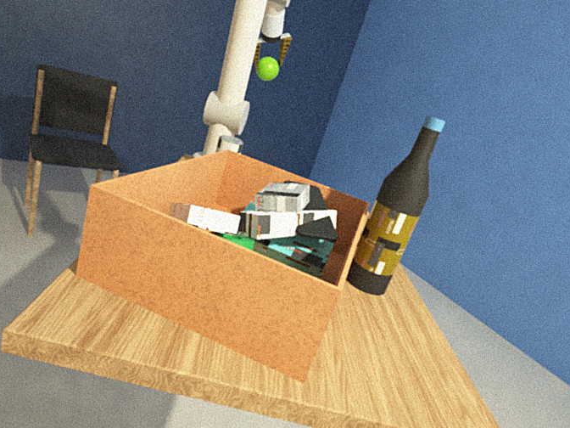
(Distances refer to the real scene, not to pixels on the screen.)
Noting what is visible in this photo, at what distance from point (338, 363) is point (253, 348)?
0.115m

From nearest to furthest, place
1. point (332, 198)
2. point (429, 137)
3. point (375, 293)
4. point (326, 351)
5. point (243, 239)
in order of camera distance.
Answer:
point (326, 351)
point (243, 239)
point (429, 137)
point (375, 293)
point (332, 198)

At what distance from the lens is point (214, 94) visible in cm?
100.3

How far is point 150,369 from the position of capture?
0.411 metres

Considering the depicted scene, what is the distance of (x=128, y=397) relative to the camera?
1.478m

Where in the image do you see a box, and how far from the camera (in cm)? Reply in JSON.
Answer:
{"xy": [282, 197], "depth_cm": 63.4}

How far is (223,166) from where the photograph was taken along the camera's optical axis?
83.3 cm

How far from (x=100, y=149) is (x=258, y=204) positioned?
214.0cm

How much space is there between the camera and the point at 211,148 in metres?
1.034

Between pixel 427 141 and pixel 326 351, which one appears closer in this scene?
pixel 326 351

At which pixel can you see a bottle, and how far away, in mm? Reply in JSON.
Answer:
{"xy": [394, 215], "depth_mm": 663}

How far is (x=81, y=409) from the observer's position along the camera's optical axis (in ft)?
4.514

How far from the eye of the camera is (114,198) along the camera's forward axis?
45.9 centimetres

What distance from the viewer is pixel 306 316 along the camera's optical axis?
1.419 feet

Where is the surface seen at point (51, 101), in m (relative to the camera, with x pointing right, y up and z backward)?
(-1.327, 0.637, -2.334)

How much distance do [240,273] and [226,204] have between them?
0.436 m

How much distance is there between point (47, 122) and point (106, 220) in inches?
90.25

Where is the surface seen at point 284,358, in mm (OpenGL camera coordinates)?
(-1, -157, -452)
